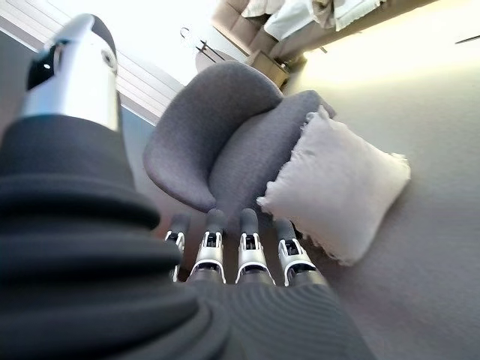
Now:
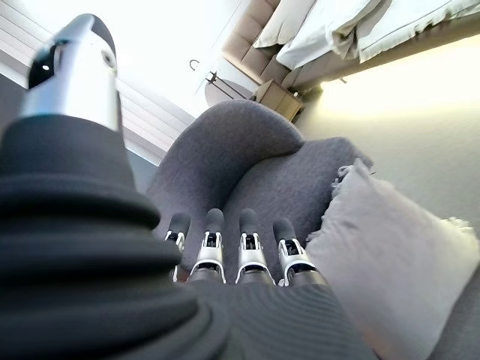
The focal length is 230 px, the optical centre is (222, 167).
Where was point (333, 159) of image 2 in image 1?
[303, 108]
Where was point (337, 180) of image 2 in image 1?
[305, 124]
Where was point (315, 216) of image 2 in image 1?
[286, 152]
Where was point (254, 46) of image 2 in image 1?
[243, 15]
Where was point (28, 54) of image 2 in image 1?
[21, 19]
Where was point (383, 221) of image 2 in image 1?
[334, 148]
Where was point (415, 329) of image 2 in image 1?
[354, 225]
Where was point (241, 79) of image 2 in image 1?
[230, 49]
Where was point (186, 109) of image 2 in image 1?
[178, 79]
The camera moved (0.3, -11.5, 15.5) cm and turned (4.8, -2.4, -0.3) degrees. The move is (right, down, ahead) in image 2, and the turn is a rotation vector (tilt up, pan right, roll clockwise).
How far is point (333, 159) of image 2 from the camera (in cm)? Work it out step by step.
Same point in image 1: (303, 108)
Lens distortion: small
With the camera's turn undone = (303, 108) rotated by (-4.8, 2.4, 0.3) degrees = (313, 128)
Disparity in y = 128 - 159 = -31 px
Pixels from centre = 128 - 167 = -39 px
Depth = (focal length · move down - pixels from centre · move ahead) / disparity = (230 · (-11.5) - (-39) · 15.5) / (-31) = (-2645 - (-604.5)) / (-31) = -2040.5 / (-31) = 65.8 cm
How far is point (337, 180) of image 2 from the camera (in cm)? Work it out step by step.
Same point in image 1: (305, 124)
Lens distortion: small
With the camera's turn undone = (305, 124) rotated by (-4.8, 2.4, 0.3) degrees = (315, 144)
Disparity in y = 144 - 180 = -36 px
Pixels from centre = 144 - 167 = -23 px
Depth = (focal length · move down - pixels from centre · move ahead) / disparity = (230 · (-11.5) - (-23) · 15.5) / (-36) = (-2645 - (-356.5)) / (-36) = -2288.5 / (-36) = 63.6 cm
